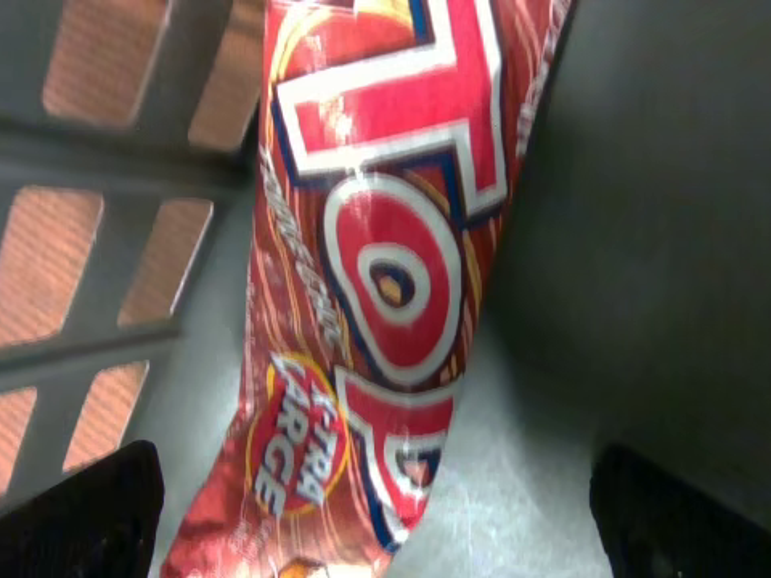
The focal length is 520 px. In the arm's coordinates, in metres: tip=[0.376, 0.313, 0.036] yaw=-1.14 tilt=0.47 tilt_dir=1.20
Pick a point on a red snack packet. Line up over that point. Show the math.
Red snack packet: pixel (405, 81)
Spot straight below the gripper: (370, 474)
Gap right in the image ≈ 0.010 m
Gap up in the image ≈ 0.065 m
Image right, in the arm's axes = (cos(yaw), sin(yaw)) = (cos(-1.14), sin(-1.14)) = (0.418, -0.909)
Image up, in the arm's axes = (-sin(yaw), cos(yaw)) = (0.909, 0.418)
Move = gap right × image right + gap up × image up = 0.010 × (0.418, -0.909) + 0.065 × (0.909, 0.418) = (0.063, 0.018) m
New position = tip + move = (0.376, 0.313) + (0.063, 0.018) = (0.439, 0.331) m
Length of the move = √(0.063² + 0.018²) = 0.066 m
Already lined up (within 0.02 m)? 0.066 ≥ 0.02, so no
